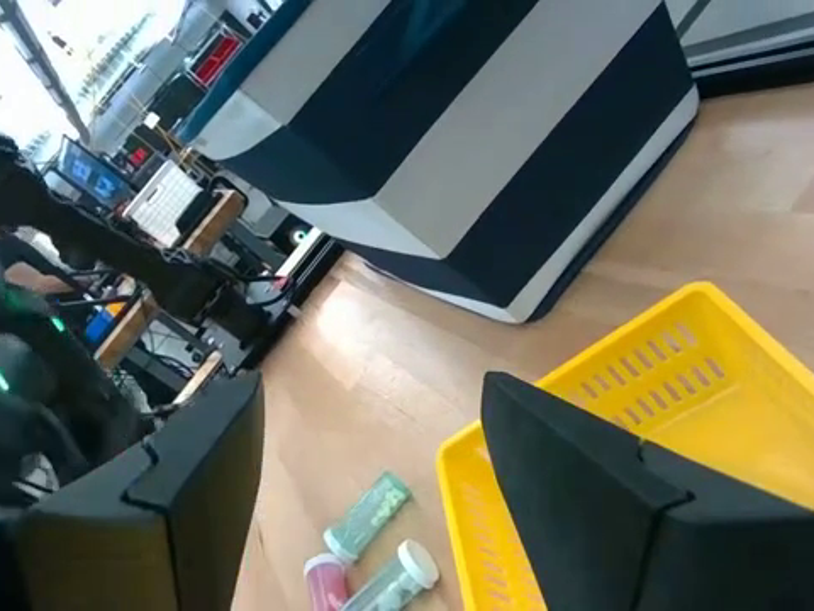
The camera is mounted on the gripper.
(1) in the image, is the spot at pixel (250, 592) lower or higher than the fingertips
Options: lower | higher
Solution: lower
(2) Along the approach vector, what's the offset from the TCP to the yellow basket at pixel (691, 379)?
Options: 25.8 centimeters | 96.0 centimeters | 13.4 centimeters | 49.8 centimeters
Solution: 13.4 centimeters
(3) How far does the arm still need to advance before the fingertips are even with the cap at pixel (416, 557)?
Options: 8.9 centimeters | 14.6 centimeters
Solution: 14.6 centimeters
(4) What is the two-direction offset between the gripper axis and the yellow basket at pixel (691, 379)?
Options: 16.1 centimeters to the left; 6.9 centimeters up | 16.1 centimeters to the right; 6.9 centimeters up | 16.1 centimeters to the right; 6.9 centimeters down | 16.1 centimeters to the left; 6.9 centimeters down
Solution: 16.1 centimeters to the right; 6.9 centimeters down
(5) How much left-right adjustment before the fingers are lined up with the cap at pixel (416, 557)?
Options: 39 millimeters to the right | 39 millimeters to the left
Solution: 39 millimeters to the right
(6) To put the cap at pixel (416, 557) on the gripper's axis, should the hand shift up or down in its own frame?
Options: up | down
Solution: down
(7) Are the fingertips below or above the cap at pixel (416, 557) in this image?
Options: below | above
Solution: above
